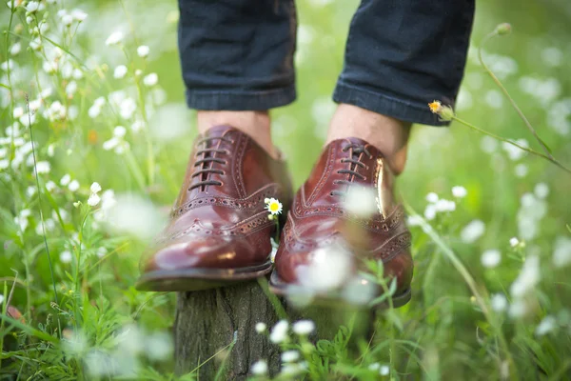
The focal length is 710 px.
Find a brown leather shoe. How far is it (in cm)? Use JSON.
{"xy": [343, 228], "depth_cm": 57.4}
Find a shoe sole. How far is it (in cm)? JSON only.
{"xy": [328, 296], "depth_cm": 53.0}
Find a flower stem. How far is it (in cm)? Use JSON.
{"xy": [509, 96], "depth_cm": 54.0}
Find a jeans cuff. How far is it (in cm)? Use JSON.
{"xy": [386, 105], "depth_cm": 63.1}
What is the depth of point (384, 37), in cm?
62.5
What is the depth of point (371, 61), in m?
0.633
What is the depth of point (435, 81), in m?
0.629
